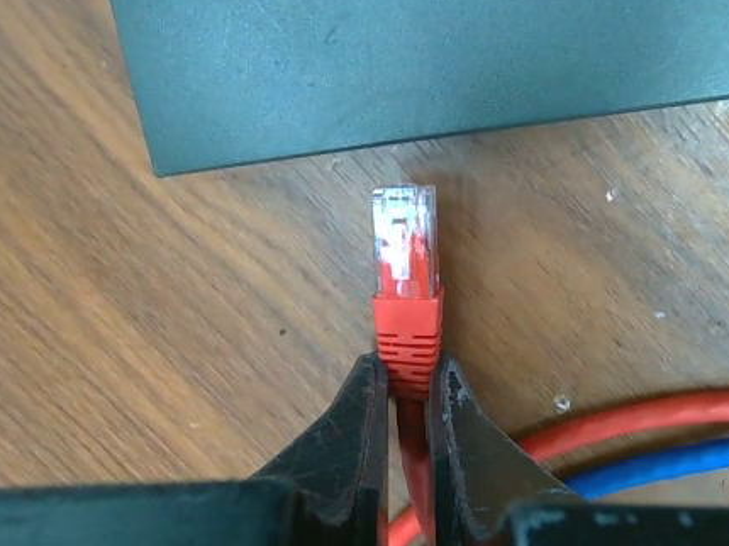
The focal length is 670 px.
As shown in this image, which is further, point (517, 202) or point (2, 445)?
point (2, 445)

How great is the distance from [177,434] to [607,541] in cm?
16.3

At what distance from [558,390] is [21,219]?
0.14 metres

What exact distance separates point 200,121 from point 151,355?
7.5cm

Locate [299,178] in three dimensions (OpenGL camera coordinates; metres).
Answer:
(-0.014, 0.020, -0.148)

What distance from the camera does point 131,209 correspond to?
0.16 metres

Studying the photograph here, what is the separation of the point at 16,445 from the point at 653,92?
0.625ft

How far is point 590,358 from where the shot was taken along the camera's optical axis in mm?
140

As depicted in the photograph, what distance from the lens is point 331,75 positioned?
0.371ft

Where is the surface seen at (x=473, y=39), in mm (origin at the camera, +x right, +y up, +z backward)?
(17, 37, -105)

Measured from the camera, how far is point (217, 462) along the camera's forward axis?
17.8 centimetres

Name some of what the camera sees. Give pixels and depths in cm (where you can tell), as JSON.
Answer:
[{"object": "blue cable", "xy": [707, 455]}, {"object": "plug", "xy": [406, 251], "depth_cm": 12.5}]

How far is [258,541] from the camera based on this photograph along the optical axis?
1.34 inches

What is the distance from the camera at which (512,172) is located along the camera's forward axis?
0.13m

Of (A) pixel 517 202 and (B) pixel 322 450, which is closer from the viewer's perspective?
(B) pixel 322 450

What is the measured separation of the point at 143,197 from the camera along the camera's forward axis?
0.527ft

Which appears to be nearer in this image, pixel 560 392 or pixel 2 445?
pixel 560 392

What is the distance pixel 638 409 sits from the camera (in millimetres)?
137
